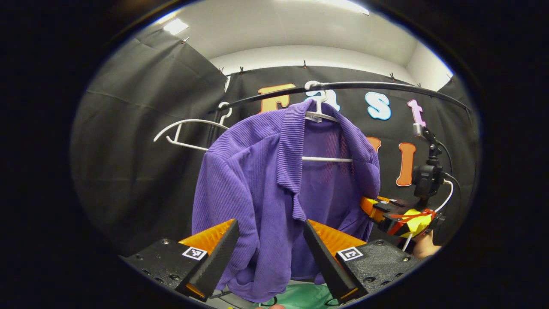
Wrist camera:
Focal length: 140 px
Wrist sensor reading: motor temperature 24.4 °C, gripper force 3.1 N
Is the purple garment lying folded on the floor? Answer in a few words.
No, it's hanging up.
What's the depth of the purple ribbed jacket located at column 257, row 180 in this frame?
19.3 centimeters
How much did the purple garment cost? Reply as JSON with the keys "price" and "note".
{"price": null, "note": "The photo can't show what the garment cost."}
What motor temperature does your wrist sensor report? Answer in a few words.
24.4 °C
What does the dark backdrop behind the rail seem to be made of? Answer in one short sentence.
It seems to be made of black fabric.
